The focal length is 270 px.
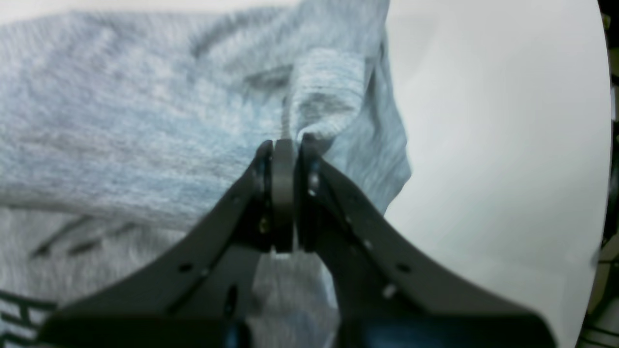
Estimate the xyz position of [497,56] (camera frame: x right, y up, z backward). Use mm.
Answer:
(145, 92, -204)

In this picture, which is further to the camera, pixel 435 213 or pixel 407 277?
pixel 435 213

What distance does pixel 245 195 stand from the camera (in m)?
0.08

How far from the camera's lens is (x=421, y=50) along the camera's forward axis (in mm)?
186

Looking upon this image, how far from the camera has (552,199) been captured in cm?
22.8

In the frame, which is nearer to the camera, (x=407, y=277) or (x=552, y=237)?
(x=407, y=277)

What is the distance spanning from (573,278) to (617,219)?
7.4cm

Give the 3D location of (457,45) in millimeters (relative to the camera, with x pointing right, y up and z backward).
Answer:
(108, 95, -194)

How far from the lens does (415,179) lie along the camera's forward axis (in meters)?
0.19

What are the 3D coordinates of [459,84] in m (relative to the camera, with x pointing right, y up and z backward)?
(0.110, 0.067, -0.196)

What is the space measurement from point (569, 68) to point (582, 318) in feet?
0.77

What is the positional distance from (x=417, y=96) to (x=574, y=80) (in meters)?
0.16

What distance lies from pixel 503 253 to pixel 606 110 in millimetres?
171

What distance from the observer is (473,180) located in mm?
204

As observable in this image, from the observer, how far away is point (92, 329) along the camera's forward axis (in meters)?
0.04

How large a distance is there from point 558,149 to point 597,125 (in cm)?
5.6

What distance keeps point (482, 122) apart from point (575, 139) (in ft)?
0.35

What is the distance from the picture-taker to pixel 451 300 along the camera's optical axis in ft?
0.16

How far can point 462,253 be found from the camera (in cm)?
20.5

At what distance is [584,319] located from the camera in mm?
252
